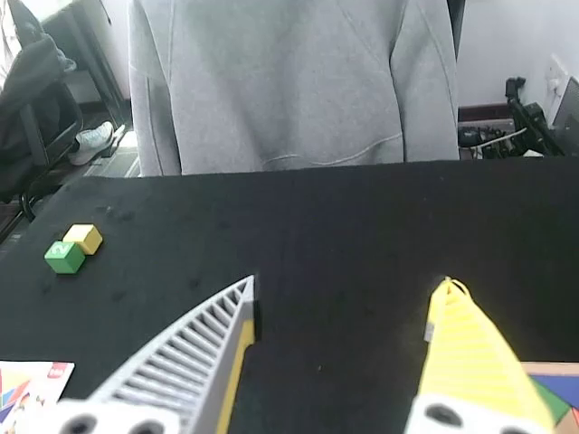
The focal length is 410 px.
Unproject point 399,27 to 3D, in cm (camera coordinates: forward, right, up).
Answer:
(62.9, 18.0, 28.1)

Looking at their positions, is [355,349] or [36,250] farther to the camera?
[36,250]

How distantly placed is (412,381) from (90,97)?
1923mm

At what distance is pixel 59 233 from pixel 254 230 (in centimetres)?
29.2

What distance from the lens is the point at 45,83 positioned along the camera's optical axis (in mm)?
1428

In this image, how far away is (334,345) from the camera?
413mm

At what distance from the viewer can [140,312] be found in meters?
0.477

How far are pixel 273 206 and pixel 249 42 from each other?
267 mm

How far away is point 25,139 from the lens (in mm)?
1381

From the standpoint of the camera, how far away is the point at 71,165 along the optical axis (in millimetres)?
1790

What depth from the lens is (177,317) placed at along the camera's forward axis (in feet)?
1.522

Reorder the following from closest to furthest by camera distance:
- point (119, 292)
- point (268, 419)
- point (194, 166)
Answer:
1. point (268, 419)
2. point (119, 292)
3. point (194, 166)

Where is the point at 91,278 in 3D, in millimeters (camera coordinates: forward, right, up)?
(528, -242, -85)

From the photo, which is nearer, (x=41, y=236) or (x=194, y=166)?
(x=41, y=236)

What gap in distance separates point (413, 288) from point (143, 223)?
37.8 centimetres

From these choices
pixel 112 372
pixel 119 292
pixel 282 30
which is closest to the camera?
pixel 112 372

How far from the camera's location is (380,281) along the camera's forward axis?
46.1 centimetres

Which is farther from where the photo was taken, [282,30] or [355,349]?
[282,30]

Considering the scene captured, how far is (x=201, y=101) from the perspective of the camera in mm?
690

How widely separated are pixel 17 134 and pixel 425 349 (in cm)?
143.8

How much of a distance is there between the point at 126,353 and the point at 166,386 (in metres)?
0.399

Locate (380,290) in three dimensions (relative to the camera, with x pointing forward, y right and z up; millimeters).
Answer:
(453, 109, -86)

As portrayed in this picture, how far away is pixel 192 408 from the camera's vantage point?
80 millimetres
